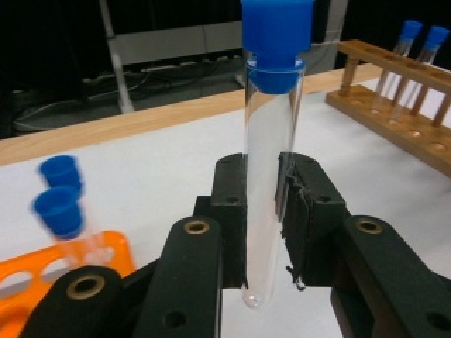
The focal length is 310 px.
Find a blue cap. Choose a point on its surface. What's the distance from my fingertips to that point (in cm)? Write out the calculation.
Where the fingertips would meet: at (262, 174), depth ≈ 11.2 cm
Blue cap: at (55, 202), depth ≈ 12.3 cm
Ahead = object depth - fingertip depth = 12.3 - 11.2 = 1.1 cm
Right of the fingertips ≈ -8.3 cm
Down from the fingertips ≈ 1.1 cm
Straight-line distance = sqrt(ahead^2 + right^2 + down^2) = sqrt(1.1^2 + (-8.3)^2 + 1.1^2) = 8.4 cm
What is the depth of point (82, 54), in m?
1.87
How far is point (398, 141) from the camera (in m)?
0.36
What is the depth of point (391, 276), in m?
0.06
